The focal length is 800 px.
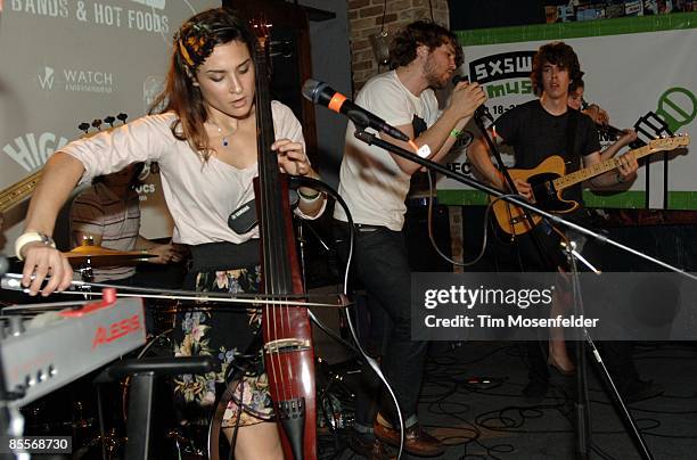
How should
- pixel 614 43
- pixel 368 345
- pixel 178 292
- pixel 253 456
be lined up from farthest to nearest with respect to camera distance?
pixel 614 43 > pixel 368 345 > pixel 253 456 > pixel 178 292

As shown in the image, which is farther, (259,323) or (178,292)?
(259,323)

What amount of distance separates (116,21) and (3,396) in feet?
10.9

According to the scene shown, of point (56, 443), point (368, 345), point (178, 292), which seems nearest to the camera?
point (178, 292)

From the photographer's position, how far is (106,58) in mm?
3836

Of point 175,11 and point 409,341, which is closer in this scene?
point 409,341

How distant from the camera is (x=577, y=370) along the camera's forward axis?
2.07 meters

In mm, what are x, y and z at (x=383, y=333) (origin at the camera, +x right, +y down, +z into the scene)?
(151, 448, 3475)

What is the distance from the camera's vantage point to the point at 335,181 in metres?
6.31

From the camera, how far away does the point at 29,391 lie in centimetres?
95

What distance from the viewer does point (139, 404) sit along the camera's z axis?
1.24m

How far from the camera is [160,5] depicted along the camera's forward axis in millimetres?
4098

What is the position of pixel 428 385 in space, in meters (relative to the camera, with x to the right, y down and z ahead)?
(0.46, 0.89, 4.56)

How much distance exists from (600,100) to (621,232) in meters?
0.98

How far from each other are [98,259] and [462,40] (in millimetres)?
3491

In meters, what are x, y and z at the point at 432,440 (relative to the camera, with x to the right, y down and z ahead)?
(0.36, 0.89, 3.40)

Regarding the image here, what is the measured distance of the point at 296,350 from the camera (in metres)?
1.77

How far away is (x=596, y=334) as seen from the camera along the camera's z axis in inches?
178

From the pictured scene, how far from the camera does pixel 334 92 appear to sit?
5.83 feet

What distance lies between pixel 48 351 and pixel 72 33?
2.99 m

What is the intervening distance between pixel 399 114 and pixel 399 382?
111cm

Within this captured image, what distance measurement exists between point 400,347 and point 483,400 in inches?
42.1

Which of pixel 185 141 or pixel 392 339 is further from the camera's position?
pixel 392 339
